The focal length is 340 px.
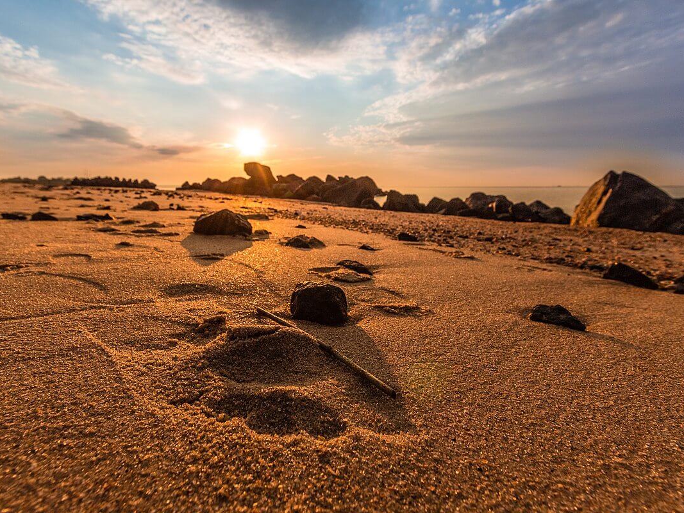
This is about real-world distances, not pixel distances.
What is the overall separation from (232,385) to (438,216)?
12.3 meters

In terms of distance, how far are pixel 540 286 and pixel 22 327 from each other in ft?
11.4

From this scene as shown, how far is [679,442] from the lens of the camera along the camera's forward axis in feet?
3.60

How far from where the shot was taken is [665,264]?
15.4 feet

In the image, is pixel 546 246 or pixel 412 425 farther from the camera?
pixel 546 246

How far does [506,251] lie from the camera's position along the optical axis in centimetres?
495

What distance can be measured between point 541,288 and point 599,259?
2.69m

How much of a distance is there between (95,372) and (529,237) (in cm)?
733

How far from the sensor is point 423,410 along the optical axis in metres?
1.20

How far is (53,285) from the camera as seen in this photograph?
220 cm

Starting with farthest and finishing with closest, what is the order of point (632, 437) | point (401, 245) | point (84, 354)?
point (401, 245) > point (84, 354) > point (632, 437)

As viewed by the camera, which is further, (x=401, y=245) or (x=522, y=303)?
(x=401, y=245)

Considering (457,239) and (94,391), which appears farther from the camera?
(457,239)

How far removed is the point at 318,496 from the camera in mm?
864

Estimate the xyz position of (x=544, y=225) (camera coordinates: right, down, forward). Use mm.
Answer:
(5819, -890, 9645)

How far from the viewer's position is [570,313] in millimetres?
2140

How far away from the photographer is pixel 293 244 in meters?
4.06

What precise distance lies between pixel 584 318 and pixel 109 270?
3.39m

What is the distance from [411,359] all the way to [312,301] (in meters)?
0.64

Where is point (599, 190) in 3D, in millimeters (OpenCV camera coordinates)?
(7639, -1943, 9910)

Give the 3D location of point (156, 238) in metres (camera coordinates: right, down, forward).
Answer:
(-2.12, -0.20, 3.99)

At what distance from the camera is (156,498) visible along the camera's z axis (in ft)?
2.73

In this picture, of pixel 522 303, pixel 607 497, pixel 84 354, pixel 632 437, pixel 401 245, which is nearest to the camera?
pixel 607 497
